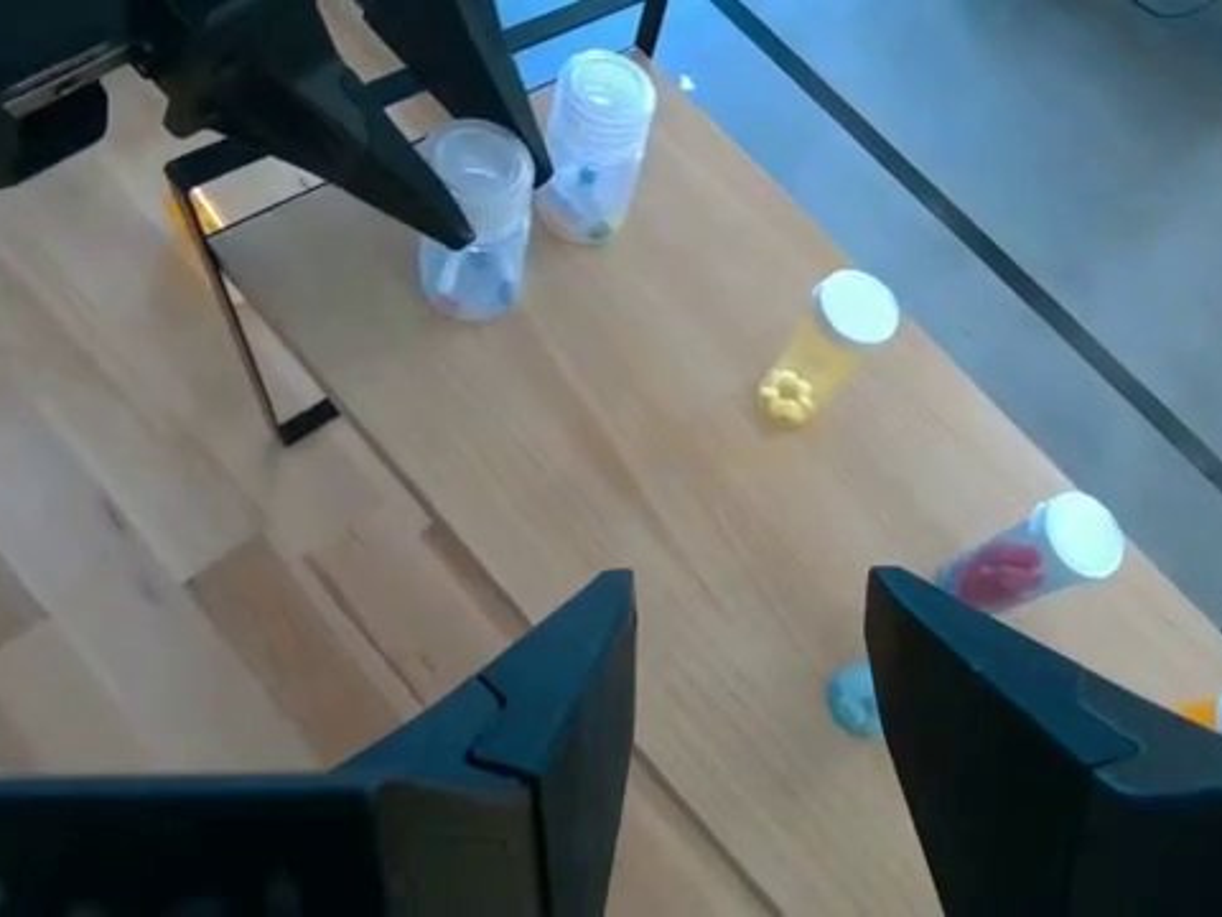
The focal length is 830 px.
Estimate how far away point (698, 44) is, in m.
1.89
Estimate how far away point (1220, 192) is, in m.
2.18
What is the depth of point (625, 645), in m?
0.09
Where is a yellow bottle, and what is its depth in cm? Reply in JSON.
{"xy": [854, 322], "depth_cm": 25.2}
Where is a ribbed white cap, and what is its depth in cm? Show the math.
Pixel: (479, 156)
Edge pixels: (453, 194), (523, 148)
Size in the image = √((523 − 453)² + (194 − 148)²) = 84 px
Real size ≈ 2.5 cm
Distance from the camera = focal length × real size ÷ size in the image = 830 × 2.5 ÷ 84 = 24.7 cm
